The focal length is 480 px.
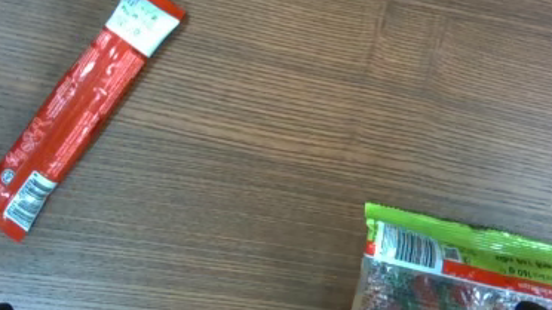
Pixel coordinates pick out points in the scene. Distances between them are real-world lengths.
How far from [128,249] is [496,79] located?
23.4 centimetres

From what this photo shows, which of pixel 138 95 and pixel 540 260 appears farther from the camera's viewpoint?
pixel 540 260

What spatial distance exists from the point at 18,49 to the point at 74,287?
13.2 cm

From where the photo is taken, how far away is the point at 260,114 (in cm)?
27.0

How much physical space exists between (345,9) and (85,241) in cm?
19.3

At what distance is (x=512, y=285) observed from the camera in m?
0.273

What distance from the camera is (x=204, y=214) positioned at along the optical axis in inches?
10.67

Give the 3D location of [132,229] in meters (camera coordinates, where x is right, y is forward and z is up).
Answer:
(-0.080, 0.267, -0.041)

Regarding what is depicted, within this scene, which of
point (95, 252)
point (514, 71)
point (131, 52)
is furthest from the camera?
point (514, 71)

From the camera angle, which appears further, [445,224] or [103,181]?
[445,224]

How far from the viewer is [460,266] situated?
0.269 m

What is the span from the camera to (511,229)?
0.296 meters

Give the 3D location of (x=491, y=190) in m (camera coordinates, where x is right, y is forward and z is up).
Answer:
(0.130, 0.292, -0.022)

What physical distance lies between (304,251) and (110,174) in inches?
4.65

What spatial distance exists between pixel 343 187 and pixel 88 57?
0.155m

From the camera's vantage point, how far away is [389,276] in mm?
267

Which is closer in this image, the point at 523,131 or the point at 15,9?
the point at 15,9

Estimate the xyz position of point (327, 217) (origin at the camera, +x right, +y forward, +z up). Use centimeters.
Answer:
(3.0, 28.0, -3.6)

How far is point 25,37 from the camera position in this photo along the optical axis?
0.250m

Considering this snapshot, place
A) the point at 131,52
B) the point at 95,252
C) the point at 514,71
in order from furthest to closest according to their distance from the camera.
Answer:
the point at 514,71, the point at 95,252, the point at 131,52

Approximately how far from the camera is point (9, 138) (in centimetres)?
25.4

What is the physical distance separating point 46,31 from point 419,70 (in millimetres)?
206

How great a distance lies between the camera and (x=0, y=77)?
0.822 ft
